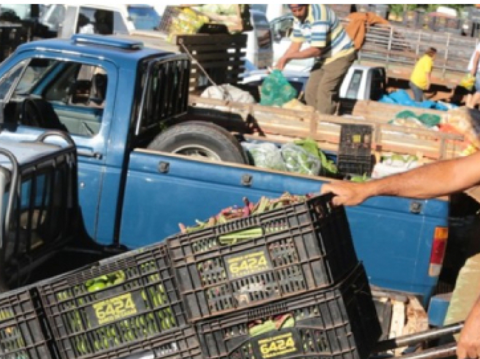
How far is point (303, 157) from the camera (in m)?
8.570
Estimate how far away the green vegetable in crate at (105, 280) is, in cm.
425.0
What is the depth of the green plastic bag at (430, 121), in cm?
1143.8
